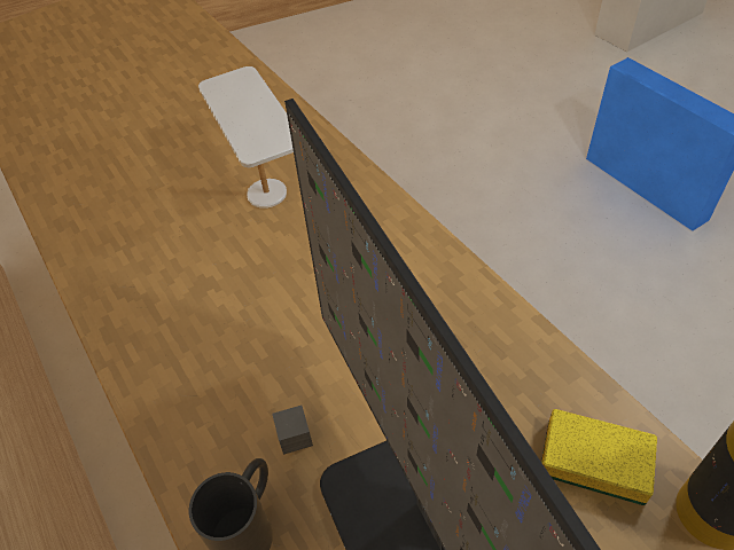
What's the camera's distance to the block at pixel (293, 430)?
Answer: About 77.2 cm
Range to the point at (178, 77)?
Answer: About 131.9 cm
Find the distance between the sponge at pixel (600, 456) and the camera.
Answer: About 74.4 cm
How far back from the lens is the mug at pixel (232, 510)?
Answer: About 74.5 cm
Distance of the point at (634, 492) from the lens?
Answer: About 72.2 cm
How much distance separates the camera from the point at (225, 262)?
Answer: About 99.3 cm
